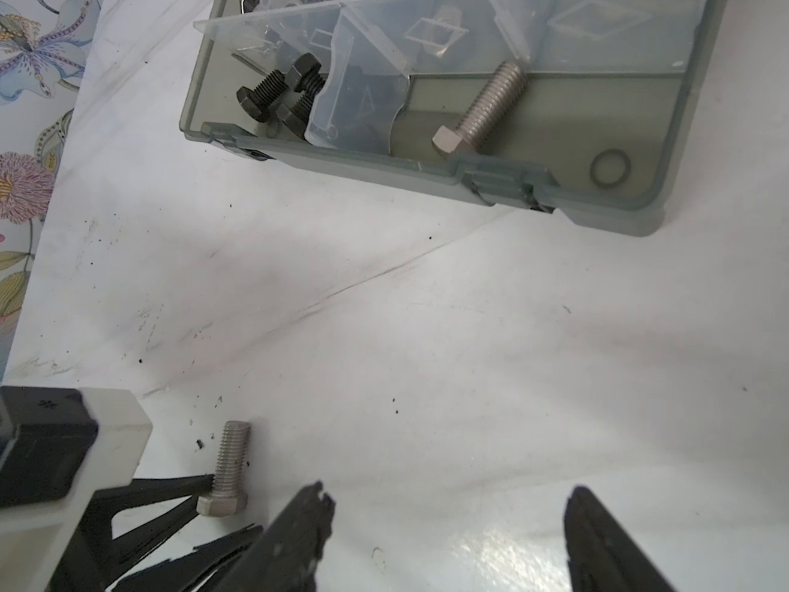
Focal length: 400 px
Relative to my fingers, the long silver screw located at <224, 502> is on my left.
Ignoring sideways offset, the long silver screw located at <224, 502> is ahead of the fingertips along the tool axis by 97 mm.
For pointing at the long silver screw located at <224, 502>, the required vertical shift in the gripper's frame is down.
